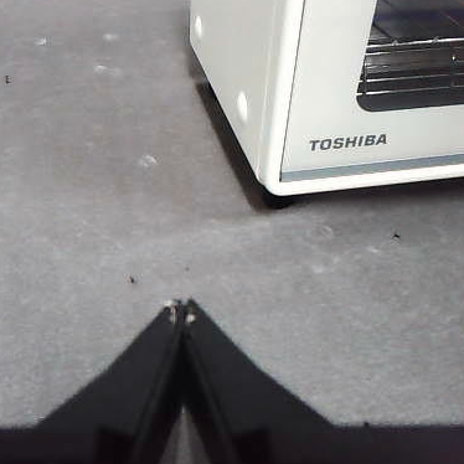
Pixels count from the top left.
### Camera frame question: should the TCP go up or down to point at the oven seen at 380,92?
up

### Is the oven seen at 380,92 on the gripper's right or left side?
right

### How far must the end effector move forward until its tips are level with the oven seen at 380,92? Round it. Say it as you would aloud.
seventeen centimetres

